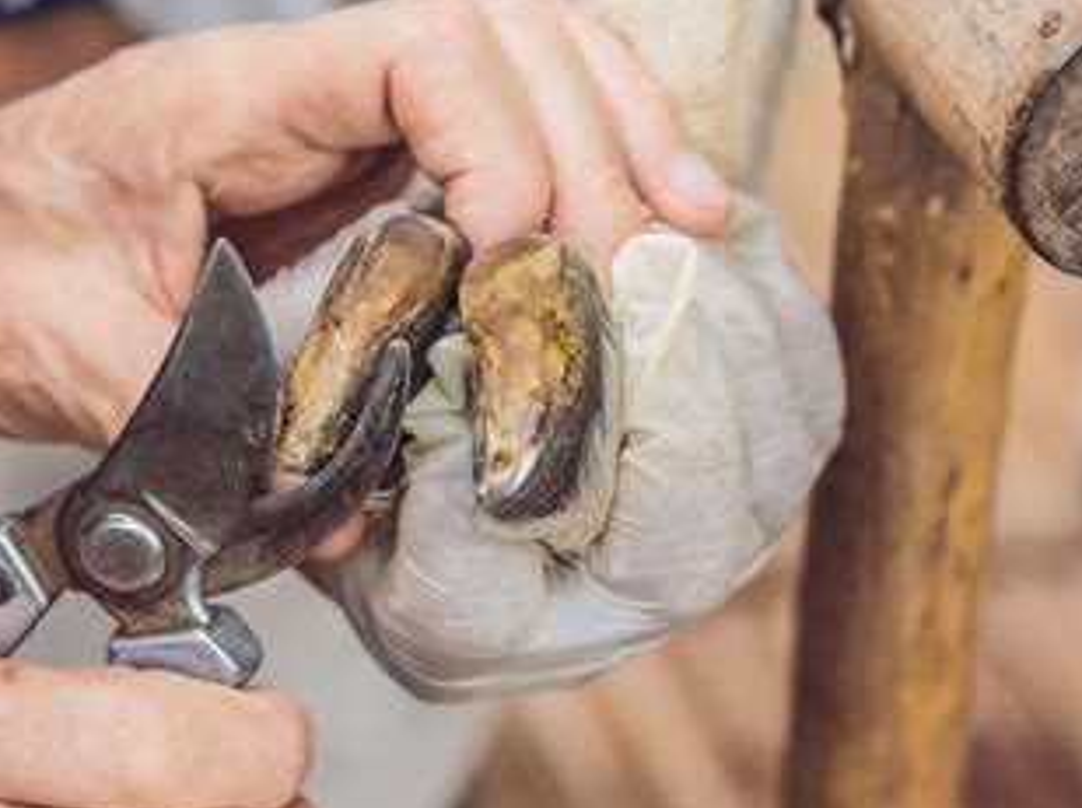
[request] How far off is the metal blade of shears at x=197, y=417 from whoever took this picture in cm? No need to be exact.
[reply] 87 centimeters.
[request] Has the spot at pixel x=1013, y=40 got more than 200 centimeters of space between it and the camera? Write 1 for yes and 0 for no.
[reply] 0
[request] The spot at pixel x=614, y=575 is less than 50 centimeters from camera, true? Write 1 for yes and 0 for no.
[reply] 0
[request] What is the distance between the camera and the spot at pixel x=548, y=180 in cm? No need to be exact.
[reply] 91 centimeters.
